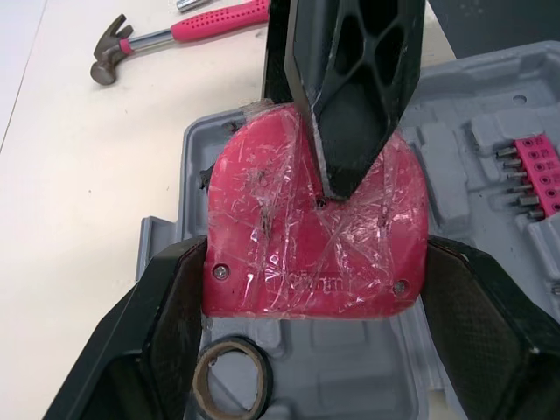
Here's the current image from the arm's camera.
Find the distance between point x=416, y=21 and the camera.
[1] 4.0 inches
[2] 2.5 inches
2
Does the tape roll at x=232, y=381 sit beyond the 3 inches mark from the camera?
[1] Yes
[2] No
1
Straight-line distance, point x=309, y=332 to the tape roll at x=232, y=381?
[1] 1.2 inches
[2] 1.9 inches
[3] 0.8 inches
2
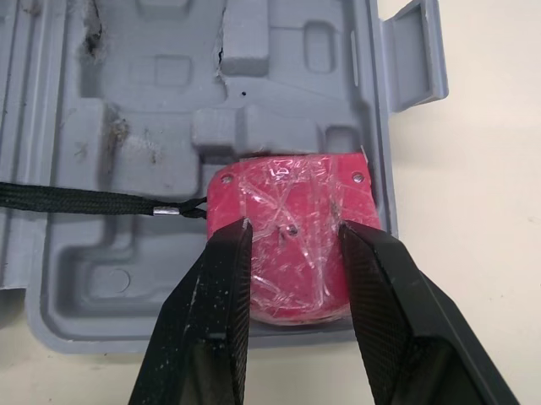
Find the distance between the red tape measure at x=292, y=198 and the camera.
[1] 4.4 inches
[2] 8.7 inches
1
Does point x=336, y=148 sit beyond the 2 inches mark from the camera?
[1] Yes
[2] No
1
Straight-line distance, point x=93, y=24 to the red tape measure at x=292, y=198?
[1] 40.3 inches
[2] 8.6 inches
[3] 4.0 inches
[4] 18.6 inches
3
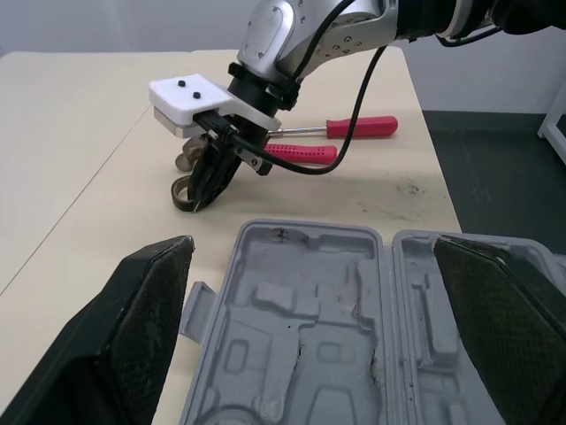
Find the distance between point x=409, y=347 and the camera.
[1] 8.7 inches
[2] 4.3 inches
1
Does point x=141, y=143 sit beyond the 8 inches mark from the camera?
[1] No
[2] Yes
2
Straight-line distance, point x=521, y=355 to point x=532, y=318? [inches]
0.3 inches
